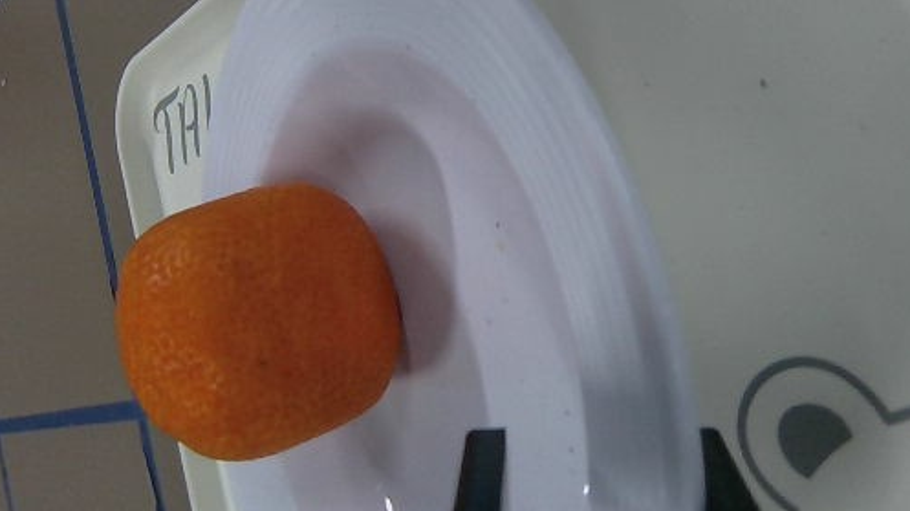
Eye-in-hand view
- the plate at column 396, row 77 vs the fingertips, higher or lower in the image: higher
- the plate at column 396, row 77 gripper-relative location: 44 mm to the left / 75 mm up / 59 mm forward
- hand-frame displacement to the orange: 80 mm to the left / 11 mm up / 60 mm forward
